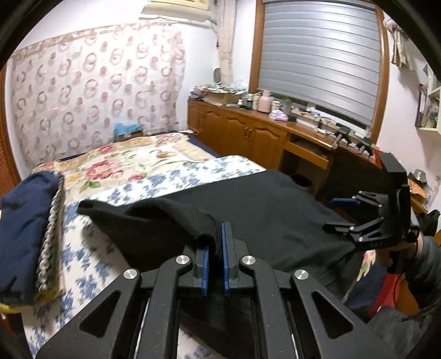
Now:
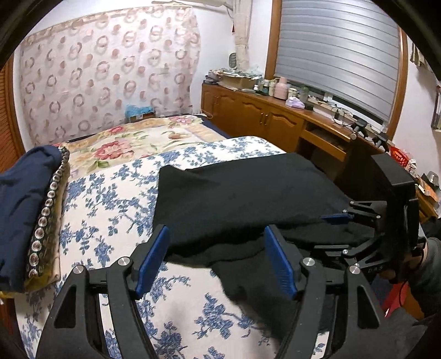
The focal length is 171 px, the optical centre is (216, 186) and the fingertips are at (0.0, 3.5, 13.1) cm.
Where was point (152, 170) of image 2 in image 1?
[142, 194]
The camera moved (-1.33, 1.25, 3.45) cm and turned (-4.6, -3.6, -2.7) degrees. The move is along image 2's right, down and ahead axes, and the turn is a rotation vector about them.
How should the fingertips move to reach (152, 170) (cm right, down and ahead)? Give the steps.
Match in image 1: (142, 194)
Lens distortion: small
Corrected for the turn = (142, 194) rotated by (4.6, 3.6, 2.7) degrees = (154, 177)
Parallax in y = 177 - 170 = 7 px, too small to triangulate
Depth ≈ 31.4 cm
Right of the camera ≈ -12.3 cm
Down from the camera ≈ -2.9 cm
Offset = (right, down, depth) - fingertips = (-12.3, -2.9, 31.4) - (0.0, 3.5, 13.1) = (-12.3, -6.4, 18.3) cm
Between the fingers? no
